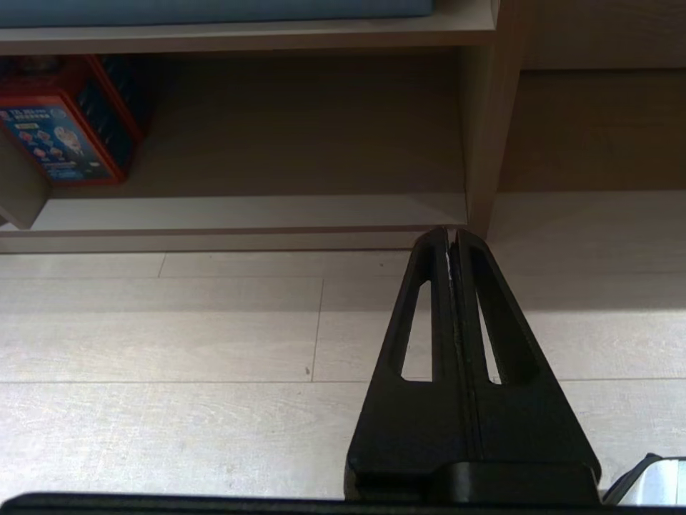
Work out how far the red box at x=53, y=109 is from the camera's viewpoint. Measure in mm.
737
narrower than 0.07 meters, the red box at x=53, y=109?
No
